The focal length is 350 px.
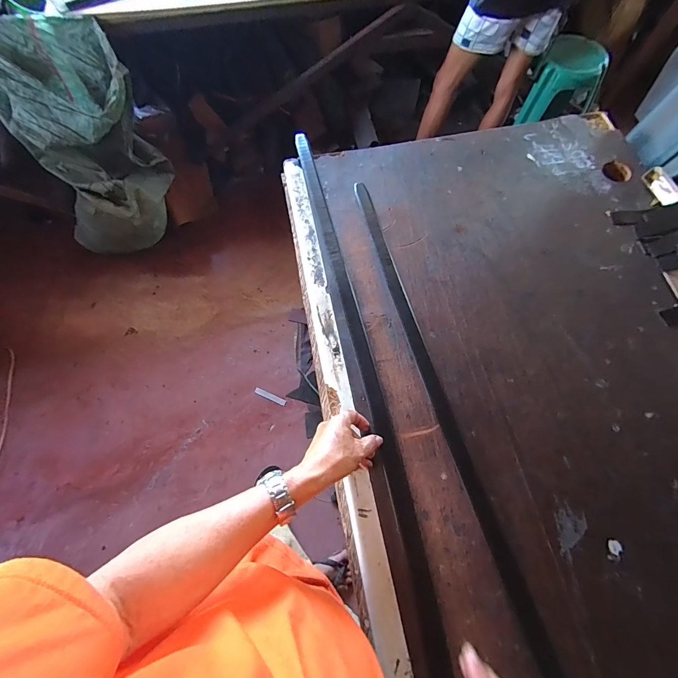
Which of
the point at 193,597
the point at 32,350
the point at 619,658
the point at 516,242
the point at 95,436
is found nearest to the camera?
the point at 193,597

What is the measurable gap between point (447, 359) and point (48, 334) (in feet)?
5.621

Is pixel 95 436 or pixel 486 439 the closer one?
pixel 486 439

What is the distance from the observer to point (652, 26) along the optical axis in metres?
1.645

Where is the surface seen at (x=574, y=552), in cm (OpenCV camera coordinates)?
(32.8, 29.8, 48.4)

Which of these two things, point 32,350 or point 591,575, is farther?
point 32,350

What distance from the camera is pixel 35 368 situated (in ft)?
4.736

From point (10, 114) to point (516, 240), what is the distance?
1.818 meters

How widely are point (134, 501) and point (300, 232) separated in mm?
1139

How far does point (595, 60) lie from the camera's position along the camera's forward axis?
1389 mm

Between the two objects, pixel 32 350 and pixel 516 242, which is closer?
pixel 516 242

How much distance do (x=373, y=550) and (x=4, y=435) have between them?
1.559 metres

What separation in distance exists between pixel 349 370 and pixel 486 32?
1.412 m

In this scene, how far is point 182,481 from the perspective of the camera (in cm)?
125.3

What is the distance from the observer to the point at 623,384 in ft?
1.866

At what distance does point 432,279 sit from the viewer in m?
0.658

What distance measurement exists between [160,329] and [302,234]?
1.104 m

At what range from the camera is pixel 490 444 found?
540mm

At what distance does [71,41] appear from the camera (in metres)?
1.220

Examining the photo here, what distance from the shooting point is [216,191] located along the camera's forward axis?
5.906 ft

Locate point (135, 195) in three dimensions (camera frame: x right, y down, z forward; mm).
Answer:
(-838, -590, 1431)

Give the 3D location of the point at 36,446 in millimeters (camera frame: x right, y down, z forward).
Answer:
(-1192, 425, 1369)

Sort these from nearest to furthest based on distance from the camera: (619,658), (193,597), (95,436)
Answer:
(193,597), (619,658), (95,436)
